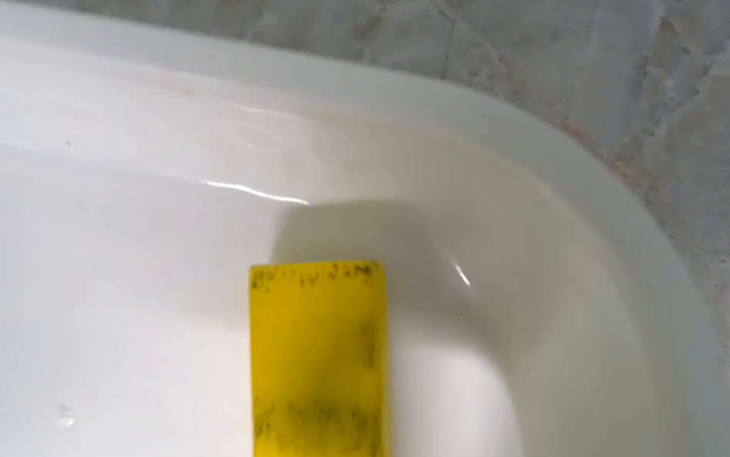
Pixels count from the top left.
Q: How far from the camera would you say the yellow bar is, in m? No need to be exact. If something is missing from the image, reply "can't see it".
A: 0.11 meters
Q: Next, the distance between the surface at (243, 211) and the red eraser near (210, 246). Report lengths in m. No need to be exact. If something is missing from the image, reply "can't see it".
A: can't see it
